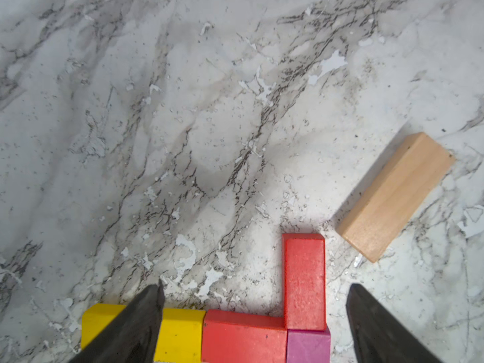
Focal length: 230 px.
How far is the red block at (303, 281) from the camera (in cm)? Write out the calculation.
True size ≈ 2.9 cm
Endpoints: (284, 282), (325, 281)
Size in pixels = √((325 - 284)² + (282 - 281)²) = 41 px
Distance = focal length · true size / size in pixels = 230 · 2.9 / 41 = 16.3 cm
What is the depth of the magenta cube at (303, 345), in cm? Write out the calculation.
True size ≈ 3.0 cm
Endpoints: (287, 345), (330, 345)
Size in pixels = 330 - 287 = 43 px
Distance = focal length · true size / size in pixels = 230 · 3.0 / 43 = 16.0 cm
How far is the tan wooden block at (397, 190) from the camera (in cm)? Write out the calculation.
True size ≈ 8.9 cm
Endpoints: (354, 247), (436, 142)
Size in pixels = √((436 - 354)² + (247 - 142)²) = 133 px
Distance = focal length · true size / size in pixels = 230 · 8.9 / 133 = 15.4 cm
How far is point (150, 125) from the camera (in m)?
0.182
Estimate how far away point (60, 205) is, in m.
0.184
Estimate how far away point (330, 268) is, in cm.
17.5
